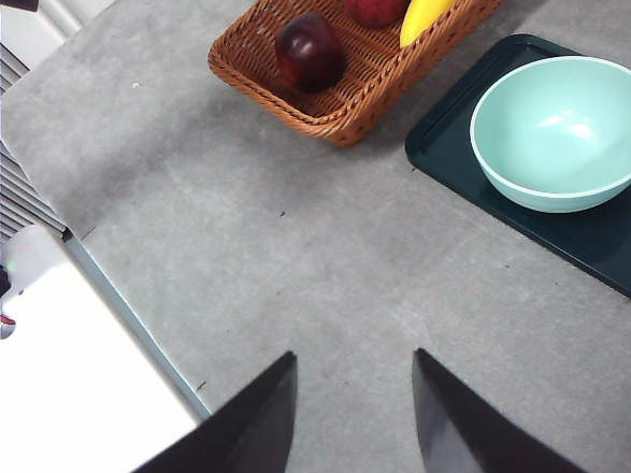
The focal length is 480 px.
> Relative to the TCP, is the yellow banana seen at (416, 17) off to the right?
Yes.
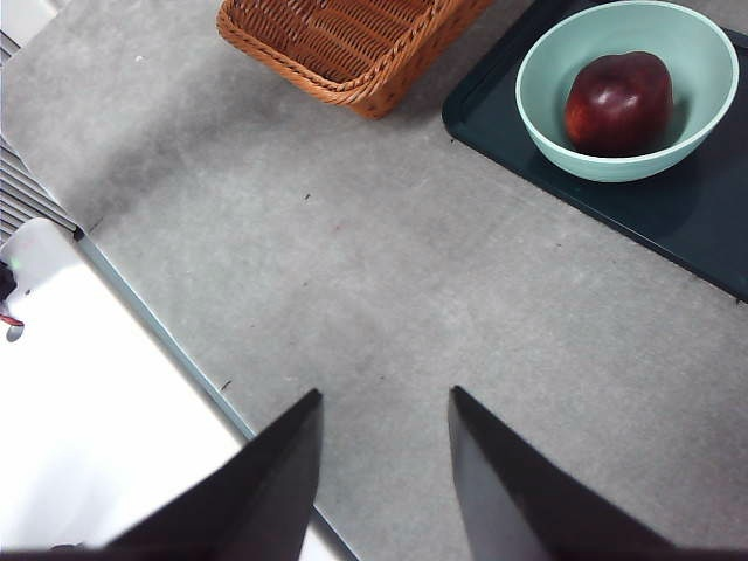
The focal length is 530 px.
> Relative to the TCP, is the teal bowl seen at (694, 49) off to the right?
Yes.
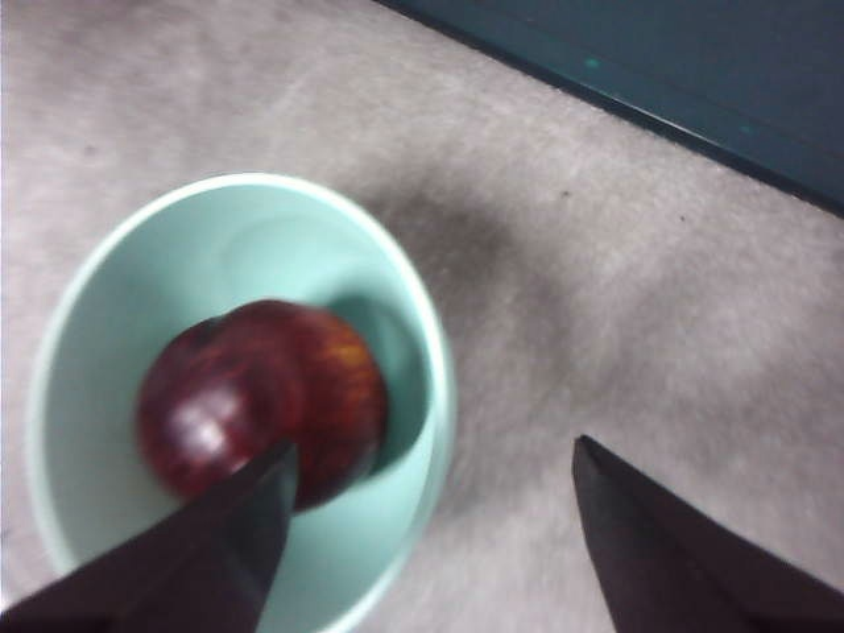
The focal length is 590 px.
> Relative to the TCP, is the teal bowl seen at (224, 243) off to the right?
No.
